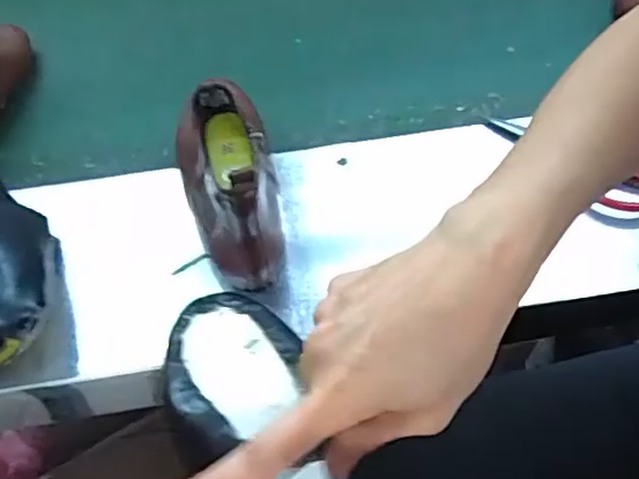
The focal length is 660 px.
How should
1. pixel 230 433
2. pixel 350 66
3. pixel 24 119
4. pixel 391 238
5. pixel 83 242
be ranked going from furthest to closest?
pixel 350 66, pixel 24 119, pixel 83 242, pixel 391 238, pixel 230 433

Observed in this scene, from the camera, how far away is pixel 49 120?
0.853 m

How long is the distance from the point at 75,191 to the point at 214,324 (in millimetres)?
344

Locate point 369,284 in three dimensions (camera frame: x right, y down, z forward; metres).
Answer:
(0.023, 0.019, 0.295)

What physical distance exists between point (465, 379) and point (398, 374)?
0.100 ft

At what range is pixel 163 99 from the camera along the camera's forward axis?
889mm

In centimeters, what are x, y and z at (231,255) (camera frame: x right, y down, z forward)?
(-7.2, 1.2, 56.0)

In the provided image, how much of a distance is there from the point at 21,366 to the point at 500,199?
445 mm

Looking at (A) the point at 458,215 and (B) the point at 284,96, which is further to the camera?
(B) the point at 284,96

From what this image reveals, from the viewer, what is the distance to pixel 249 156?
530 mm

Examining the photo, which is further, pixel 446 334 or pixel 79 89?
pixel 79 89

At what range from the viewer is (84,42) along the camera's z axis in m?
0.962

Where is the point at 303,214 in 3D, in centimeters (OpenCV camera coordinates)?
(-1.4, -2.6, 64.0)

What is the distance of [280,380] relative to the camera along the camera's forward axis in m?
0.388

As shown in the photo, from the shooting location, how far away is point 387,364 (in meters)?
0.269

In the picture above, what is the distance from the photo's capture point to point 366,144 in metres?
0.687

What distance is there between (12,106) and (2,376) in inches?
16.73

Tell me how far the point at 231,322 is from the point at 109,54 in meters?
0.645

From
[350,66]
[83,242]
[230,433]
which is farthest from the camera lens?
[350,66]

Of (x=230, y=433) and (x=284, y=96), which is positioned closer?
(x=230, y=433)

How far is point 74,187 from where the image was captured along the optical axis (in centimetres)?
70.0

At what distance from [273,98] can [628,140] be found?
2.092ft

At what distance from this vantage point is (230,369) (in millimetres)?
401
